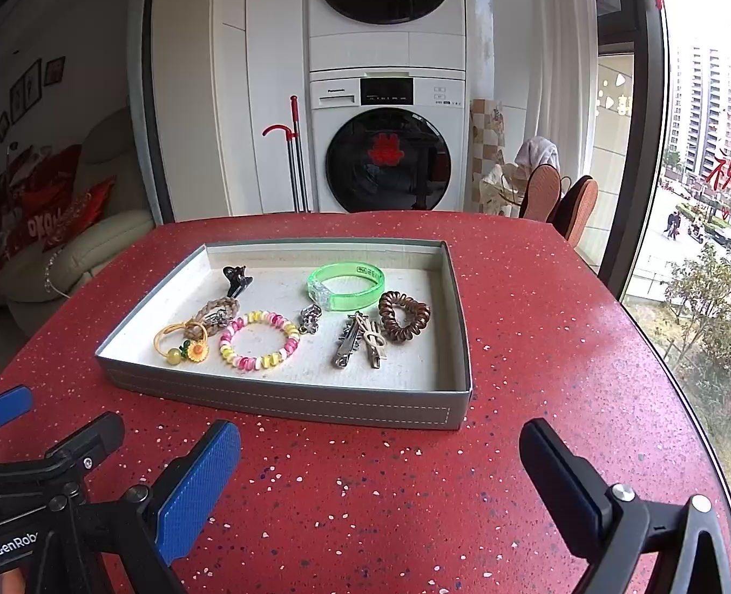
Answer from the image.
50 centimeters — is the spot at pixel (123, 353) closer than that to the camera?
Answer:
Yes.
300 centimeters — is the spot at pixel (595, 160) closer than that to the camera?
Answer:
Yes.
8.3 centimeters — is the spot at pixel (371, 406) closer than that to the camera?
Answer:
No.
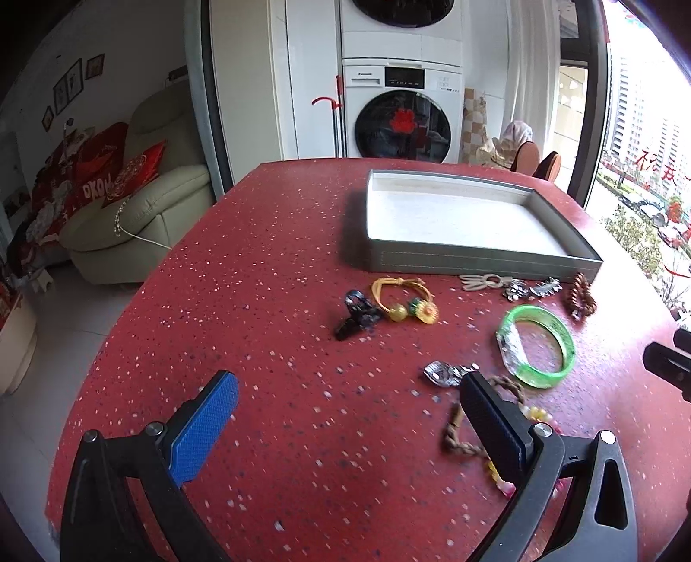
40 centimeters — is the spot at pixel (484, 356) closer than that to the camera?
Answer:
Yes.
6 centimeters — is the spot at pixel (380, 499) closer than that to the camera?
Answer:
No.
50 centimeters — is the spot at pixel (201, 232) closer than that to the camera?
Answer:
Yes.
